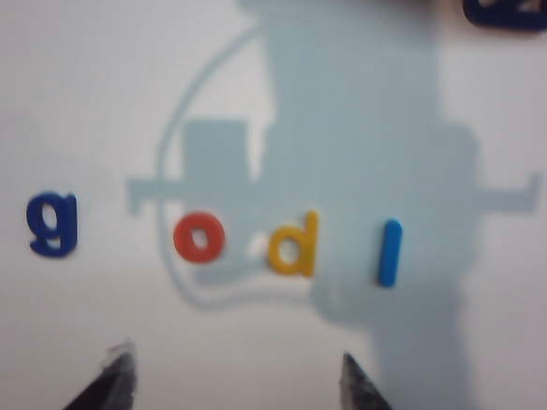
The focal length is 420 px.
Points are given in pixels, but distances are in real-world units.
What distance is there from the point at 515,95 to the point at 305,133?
3.59 inches

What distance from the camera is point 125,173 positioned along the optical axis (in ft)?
0.677

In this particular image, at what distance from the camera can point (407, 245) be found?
20.3 centimetres

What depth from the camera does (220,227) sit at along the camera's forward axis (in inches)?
8.12

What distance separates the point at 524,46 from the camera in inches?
7.01

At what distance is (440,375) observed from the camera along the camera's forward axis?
0.219m

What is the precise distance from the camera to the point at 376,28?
0.181 m

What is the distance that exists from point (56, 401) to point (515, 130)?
0.900 ft

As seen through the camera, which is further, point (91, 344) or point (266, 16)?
point (91, 344)

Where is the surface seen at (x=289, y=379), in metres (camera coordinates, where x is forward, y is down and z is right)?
(0.226, 0.092, 0.009)

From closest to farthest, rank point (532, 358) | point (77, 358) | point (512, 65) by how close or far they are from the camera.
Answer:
point (512, 65), point (532, 358), point (77, 358)

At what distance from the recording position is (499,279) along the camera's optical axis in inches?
8.02

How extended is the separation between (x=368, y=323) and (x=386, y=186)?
70 millimetres

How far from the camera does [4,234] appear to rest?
0.721 feet

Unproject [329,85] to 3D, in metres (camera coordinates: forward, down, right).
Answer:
(0.188, -0.053, 0.025)

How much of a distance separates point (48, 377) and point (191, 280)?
103mm

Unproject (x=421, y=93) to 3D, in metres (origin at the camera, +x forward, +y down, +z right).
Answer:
(0.186, -0.049, 0.065)

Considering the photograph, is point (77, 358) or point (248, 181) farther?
point (77, 358)

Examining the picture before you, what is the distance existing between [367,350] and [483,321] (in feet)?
0.190

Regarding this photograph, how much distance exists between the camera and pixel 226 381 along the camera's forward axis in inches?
9.04

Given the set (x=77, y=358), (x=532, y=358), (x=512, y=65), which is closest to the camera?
(x=512, y=65)

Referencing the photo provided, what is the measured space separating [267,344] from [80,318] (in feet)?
0.328

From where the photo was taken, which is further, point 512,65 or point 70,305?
point 70,305
